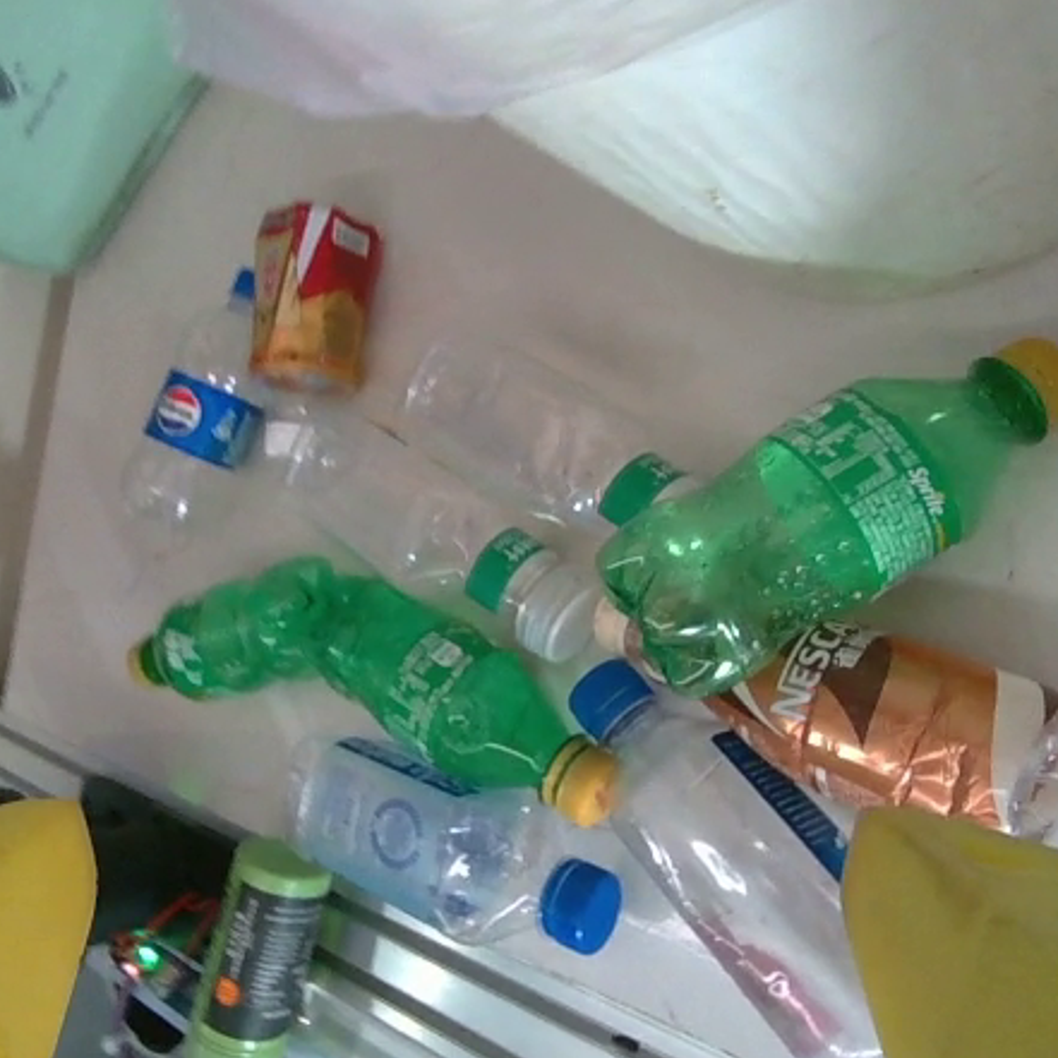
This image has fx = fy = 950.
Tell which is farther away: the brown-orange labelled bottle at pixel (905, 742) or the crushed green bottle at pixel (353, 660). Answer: the crushed green bottle
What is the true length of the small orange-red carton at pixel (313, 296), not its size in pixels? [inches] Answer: 3.7 inches
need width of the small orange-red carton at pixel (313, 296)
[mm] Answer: 60 millimetres
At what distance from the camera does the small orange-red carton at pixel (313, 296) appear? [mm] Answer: 481 millimetres
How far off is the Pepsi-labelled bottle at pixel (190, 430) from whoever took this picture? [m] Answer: 0.528 metres
